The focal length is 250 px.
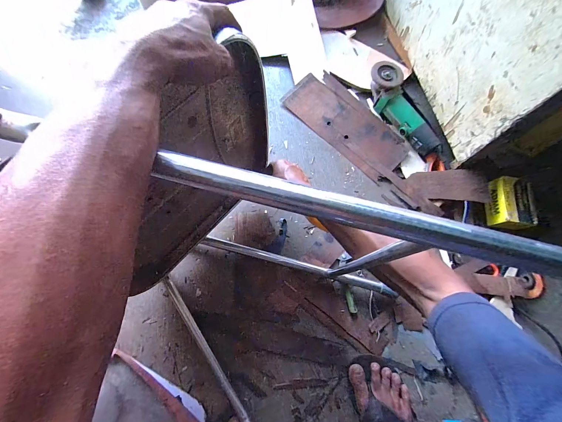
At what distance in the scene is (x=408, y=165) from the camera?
667mm

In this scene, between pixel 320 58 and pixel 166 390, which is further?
pixel 320 58

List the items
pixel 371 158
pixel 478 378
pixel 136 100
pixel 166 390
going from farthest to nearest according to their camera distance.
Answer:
pixel 371 158 → pixel 166 390 → pixel 478 378 → pixel 136 100

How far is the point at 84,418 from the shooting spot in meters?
0.128

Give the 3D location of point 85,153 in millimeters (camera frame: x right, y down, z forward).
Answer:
(-107, -31, 138)

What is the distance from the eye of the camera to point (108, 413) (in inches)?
18.67

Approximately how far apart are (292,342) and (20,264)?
531 millimetres

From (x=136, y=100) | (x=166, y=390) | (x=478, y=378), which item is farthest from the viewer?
(x=166, y=390)

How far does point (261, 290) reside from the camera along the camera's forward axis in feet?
1.907

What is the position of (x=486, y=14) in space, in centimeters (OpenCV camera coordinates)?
(39.6, -37.9, 48.7)

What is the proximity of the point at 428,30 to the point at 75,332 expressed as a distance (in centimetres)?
87.2

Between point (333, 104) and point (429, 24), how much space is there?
294 mm

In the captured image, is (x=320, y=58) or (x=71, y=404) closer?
(x=71, y=404)

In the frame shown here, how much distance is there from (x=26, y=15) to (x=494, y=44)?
1.604 m

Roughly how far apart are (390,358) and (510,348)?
15.59 inches

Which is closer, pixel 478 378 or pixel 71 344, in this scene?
pixel 71 344

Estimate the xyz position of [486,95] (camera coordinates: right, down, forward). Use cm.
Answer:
(42.1, -23.7, 51.8)

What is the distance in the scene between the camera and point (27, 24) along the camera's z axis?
102.6 centimetres

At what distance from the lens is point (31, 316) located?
0.109 m

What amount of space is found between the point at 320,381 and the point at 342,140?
579mm

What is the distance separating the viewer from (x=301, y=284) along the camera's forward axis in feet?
1.885

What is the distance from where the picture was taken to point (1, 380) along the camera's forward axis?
10.0 cm

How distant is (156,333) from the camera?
0.543 meters
